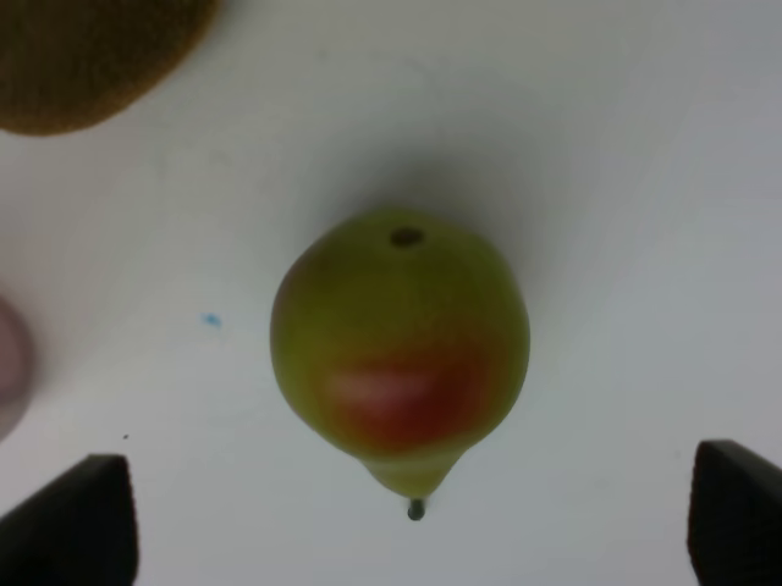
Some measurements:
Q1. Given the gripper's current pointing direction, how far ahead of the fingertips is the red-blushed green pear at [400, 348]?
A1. 2 in

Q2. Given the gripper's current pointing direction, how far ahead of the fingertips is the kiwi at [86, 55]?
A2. 3 in

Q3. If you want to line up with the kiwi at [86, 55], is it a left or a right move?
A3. Left

